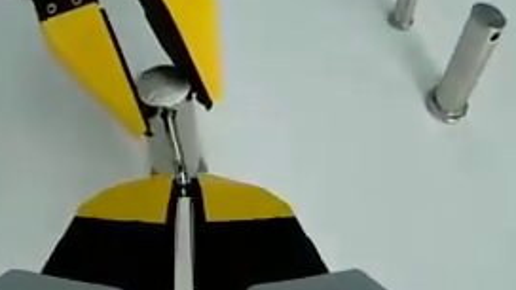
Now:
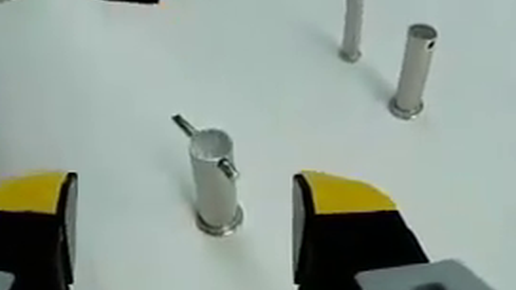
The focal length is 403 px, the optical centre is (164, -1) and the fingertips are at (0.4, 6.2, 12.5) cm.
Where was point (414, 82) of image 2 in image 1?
[464, 77]
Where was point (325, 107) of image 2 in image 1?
[353, 77]
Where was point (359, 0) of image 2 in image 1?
out of view
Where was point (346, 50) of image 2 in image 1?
[397, 14]
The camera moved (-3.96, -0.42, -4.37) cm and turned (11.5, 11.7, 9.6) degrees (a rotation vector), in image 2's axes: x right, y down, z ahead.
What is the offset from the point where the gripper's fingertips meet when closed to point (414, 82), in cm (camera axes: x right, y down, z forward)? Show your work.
In image 1: (464, 77)
Lens distortion: too large to triangulate
Depth by eye ≈ 22.0 cm
Right of the camera ≈ 16.2 cm
Down from the camera ≈ 5.4 cm
Offset = (right, down, depth) − fingertips = (16.2, 5.4, 22.0) − (0.4, 6.2, 12.5) = (15.8, -0.8, 9.5) cm
Between the fingers? no
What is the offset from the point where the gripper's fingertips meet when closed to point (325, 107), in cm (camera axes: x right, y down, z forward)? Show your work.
In image 1: (353, 77)
Lens distortion: significant, but it mostly cancels in the depth
Without the rotation = (353, 77) rotated by (-11.5, -11.7, -9.6) degrees = (284, 130)
Parallax in x = 284 − 325 = -41 px
Pixels from centre = 284 − 164 = 120 px
Depth = (focal length × move right − pixels from centre × move ahead) / parallax = (403 × (-3.96) − 120 × (-4.37)) / (-41) = (-1595.88 − (-524.4)) / (-41) = -1071.48 / (-41) = 26.1 cm
Right of the camera ≈ 11.4 cm
Down from the camera ≈ 7.5 cm
Offset = (right, down, depth) − fingertips = (11.4, 7.5, 26.1) − (0.4, 6.2, 12.5) = (11.0, 1.3, 13.6) cm
Between the fingers? no
